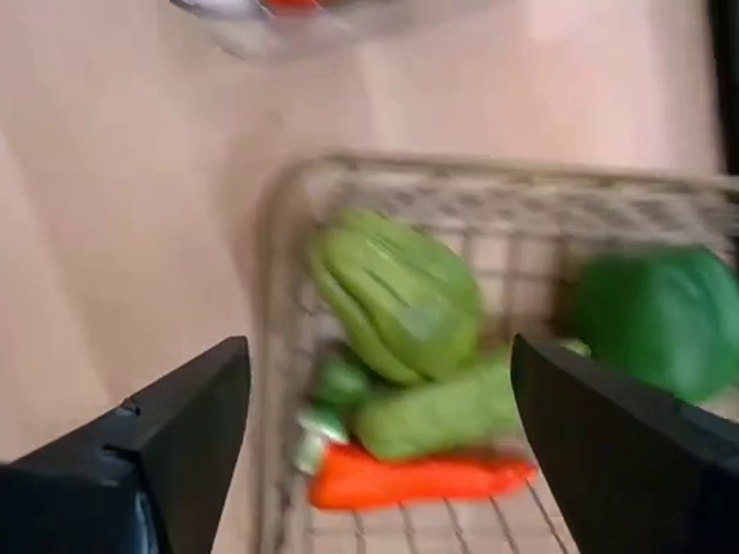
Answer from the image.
How far away from the viewer does the spot at pixel (51, 93) sit (inches)? No need to be exact. Just the number.
Answer: 10
Distance of the spot at pixel (208, 322) from camera < 30 inches?
Answer: Yes.
What depth would a depth sensor at the camera report for the spot at pixel (237, 77) (inches)? No need to be exact. Just the number.
Answer: 10
